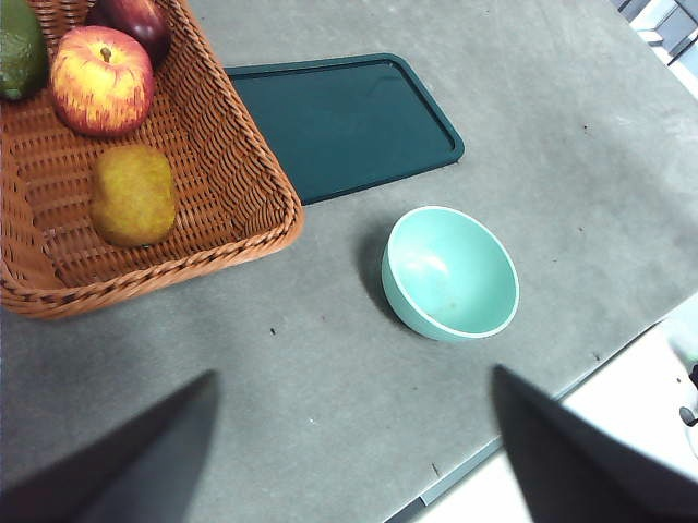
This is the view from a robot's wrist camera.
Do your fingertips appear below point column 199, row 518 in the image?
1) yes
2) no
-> 2
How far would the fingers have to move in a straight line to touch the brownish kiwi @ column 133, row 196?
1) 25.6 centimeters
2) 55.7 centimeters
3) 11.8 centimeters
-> 1
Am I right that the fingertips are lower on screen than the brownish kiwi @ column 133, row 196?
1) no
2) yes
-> 2
